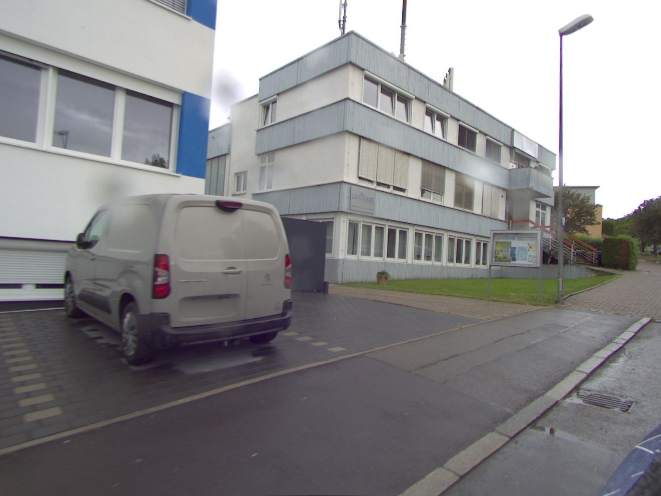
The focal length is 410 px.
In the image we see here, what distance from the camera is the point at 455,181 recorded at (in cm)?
2267

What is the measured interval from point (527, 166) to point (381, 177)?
516 inches

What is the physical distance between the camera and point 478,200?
24.5 metres

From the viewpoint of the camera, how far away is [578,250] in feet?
89.1

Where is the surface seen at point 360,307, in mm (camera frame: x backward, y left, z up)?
(-8512, -620, -1182)

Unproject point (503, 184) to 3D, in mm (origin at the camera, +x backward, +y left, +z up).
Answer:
(-26304, -10982, 3877)

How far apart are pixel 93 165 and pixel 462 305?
8.26 meters

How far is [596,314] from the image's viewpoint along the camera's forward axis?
926 cm

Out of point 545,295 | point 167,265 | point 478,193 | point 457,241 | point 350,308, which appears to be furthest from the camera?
point 478,193

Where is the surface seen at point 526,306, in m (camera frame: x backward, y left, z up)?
(-10.24, -4.84, -1.39)

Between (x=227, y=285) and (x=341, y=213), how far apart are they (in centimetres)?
1283

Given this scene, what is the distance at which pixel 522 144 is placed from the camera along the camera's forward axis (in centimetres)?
2757

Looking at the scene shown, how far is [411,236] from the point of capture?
65.9ft

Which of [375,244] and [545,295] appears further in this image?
[375,244]

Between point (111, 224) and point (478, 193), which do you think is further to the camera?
point (478, 193)

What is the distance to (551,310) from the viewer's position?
31.0ft

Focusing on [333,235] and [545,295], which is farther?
[333,235]

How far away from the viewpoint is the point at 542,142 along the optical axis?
30.3m

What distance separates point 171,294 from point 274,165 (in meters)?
17.3

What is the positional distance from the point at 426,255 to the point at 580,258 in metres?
10.5

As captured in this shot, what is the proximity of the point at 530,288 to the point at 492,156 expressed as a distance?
12.9m

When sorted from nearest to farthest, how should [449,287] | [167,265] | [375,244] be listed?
[167,265]
[449,287]
[375,244]

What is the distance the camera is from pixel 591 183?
63539 mm
